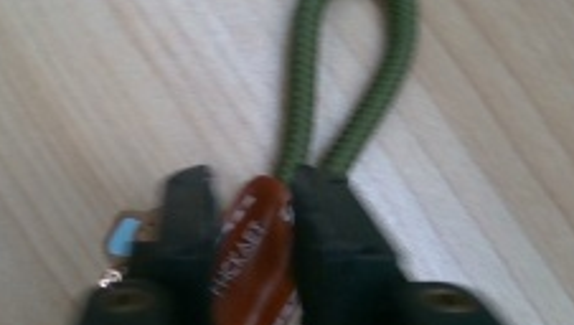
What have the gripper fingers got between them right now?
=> A reddish-brown, glossy item with pale lettering on it.
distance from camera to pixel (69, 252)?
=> 12.7 cm
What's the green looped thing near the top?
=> It's a loop of braided green cord.
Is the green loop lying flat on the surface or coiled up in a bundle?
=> Not coiled, just a single open loop.
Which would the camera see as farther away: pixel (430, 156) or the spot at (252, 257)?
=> pixel (430, 156)
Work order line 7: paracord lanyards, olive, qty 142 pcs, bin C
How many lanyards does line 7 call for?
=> 142 pcs
